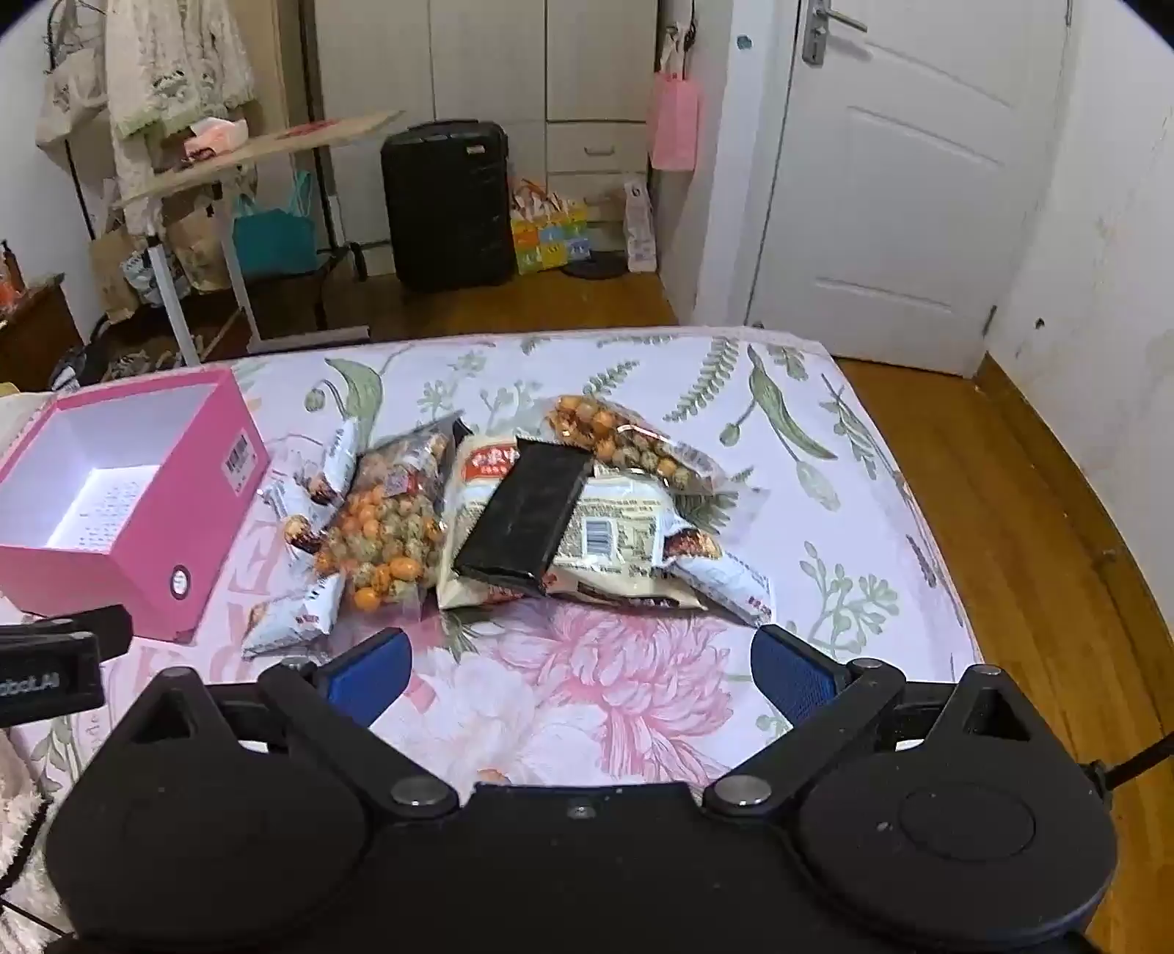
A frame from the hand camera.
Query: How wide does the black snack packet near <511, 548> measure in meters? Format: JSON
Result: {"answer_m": 0.054}
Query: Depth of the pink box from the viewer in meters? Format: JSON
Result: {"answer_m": 0.438}
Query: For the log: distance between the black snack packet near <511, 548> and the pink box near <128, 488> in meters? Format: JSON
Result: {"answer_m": 0.457}
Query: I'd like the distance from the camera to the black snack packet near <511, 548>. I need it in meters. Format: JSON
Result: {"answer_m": 0.320}
